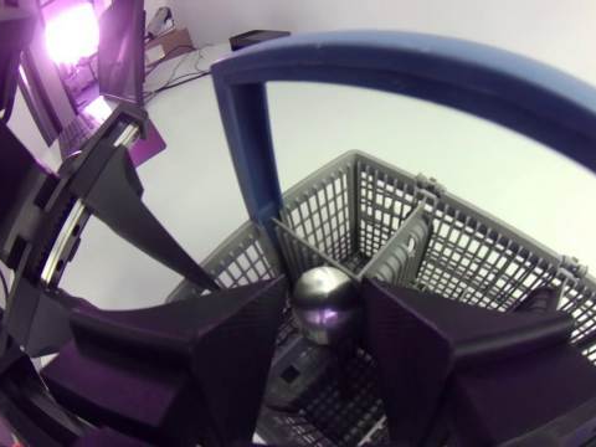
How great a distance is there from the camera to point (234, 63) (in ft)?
0.235

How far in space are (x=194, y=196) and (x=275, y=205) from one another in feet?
0.838

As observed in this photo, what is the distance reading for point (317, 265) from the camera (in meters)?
0.147

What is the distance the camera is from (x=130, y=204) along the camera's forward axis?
0.106m

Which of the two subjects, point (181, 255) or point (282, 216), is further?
point (282, 216)

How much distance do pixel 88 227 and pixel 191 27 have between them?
1779 mm

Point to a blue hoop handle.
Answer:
(463, 75)

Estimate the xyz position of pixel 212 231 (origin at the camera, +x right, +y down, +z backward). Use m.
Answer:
(-0.099, 0.010, -0.317)

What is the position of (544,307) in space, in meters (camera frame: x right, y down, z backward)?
(0.135, 0.050, -0.107)

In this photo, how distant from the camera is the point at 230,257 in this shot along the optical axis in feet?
0.497

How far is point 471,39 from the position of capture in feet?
1.288

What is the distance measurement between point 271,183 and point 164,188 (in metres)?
0.321

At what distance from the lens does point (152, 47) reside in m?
1.468

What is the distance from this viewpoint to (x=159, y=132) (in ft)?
1.737

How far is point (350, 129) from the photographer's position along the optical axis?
41.1 cm

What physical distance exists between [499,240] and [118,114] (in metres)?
0.219

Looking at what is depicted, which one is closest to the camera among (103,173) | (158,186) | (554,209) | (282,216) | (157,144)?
(103,173)

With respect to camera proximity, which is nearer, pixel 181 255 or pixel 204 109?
pixel 181 255
